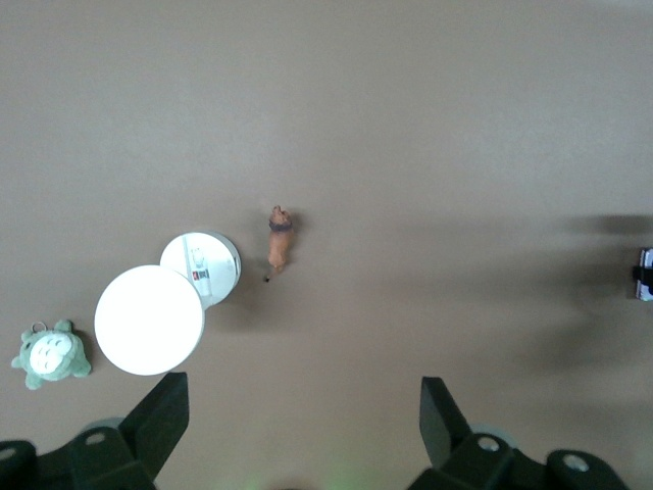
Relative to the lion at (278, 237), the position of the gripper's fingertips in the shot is lower.
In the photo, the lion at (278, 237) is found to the left of the gripper.
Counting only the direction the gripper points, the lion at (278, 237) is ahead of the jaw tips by 41.2 cm.
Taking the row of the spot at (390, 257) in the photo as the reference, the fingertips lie below it.
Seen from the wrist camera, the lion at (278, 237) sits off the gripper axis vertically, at 4.4 cm up.
